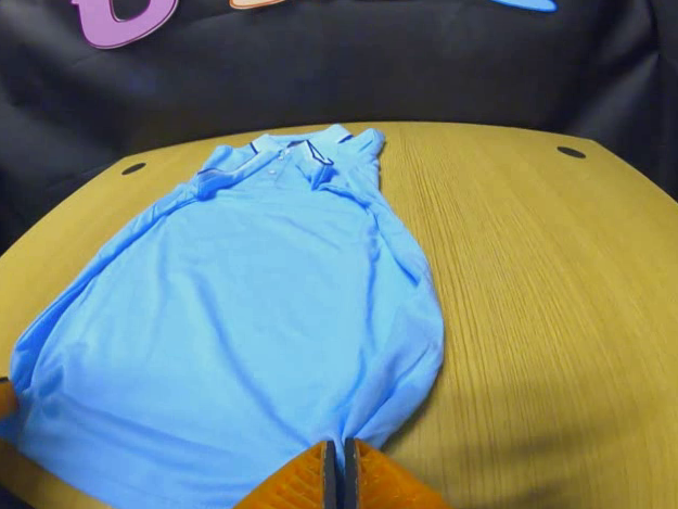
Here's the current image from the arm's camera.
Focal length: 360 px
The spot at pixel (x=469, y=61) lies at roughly 54.7cm from the camera.
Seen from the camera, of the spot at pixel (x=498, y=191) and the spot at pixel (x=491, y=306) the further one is the spot at pixel (x=498, y=191).
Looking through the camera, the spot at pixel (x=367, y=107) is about 65.2cm away.
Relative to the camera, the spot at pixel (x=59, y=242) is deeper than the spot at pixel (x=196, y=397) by 22.0cm.
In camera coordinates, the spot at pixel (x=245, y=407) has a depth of 18.1cm.
